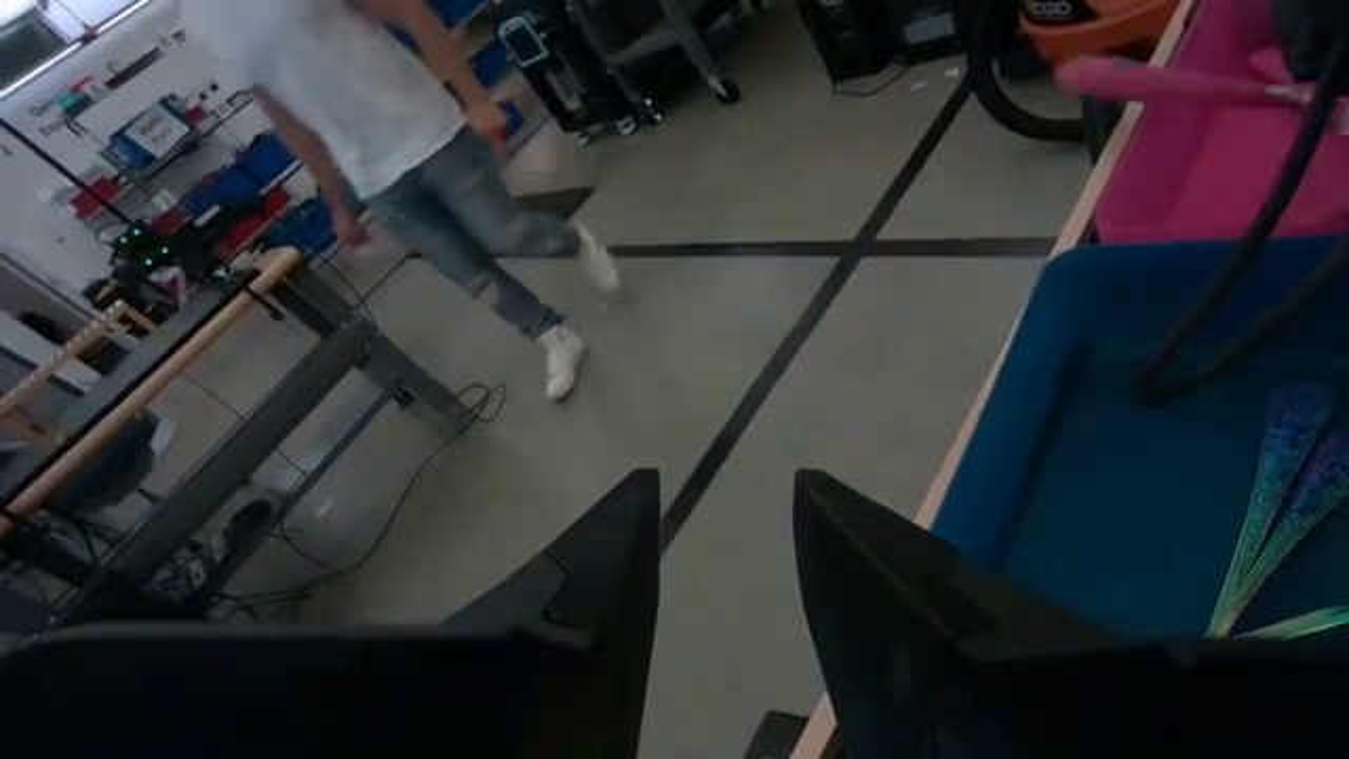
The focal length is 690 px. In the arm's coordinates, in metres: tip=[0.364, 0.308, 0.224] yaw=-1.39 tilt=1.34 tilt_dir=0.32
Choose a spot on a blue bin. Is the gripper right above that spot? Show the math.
Blue bin: pixel (1181, 317)
Spot straight below the gripper: below the image
Offset right in the image ≈ 0.153 m
Offset up in the image ≈ 0.201 m
Image right, in the arm's axes = (cos(yaw), sin(yaw)) = (cos(-1.39), sin(-1.39)) = (0.180, -0.984)
Image up, in the arm's axes = (-sin(yaw), cos(yaw)) = (0.984, 0.180)
Move = offset right * image right + offset up * image up = 0.153 * (0.180, -0.984) + 0.201 * (0.984, 0.180) = (0.225, -0.114) m
Goal = tip + move = (0.364, 0.308) + (0.225, -0.114) = (0.589, 0.194) m
Length of the move = sqrt(0.225^2 + (-0.114)^2) = 0.252 m
Lined up (within 0.02 m)? 0.252 >= 0.02, so no
